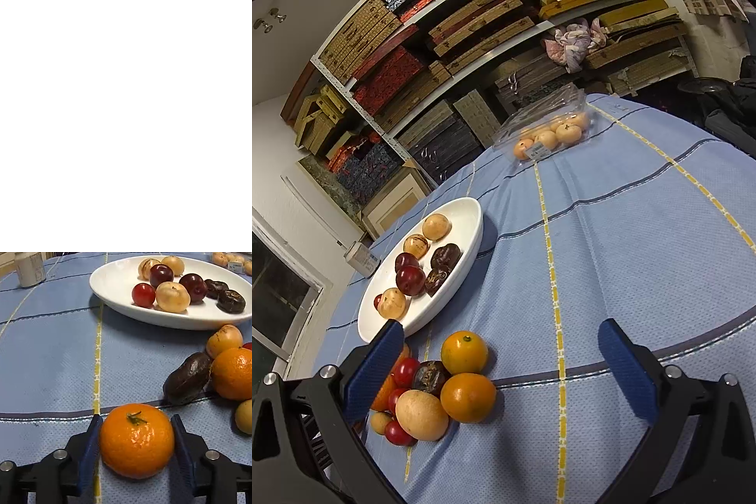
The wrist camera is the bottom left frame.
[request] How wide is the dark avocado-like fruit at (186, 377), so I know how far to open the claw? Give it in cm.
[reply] Approximately 2.4 cm.
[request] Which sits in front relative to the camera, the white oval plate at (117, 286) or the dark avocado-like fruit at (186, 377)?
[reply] Looks like the dark avocado-like fruit.
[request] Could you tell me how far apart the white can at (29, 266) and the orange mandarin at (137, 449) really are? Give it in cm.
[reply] My estimate is 41.0 cm.
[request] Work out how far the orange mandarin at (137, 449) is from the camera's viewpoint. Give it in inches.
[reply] Somewhere near 3.6 in.
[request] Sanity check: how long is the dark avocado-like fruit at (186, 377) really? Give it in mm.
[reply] About 45 mm, I think.
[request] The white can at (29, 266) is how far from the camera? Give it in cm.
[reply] Depth: 30.6 cm.
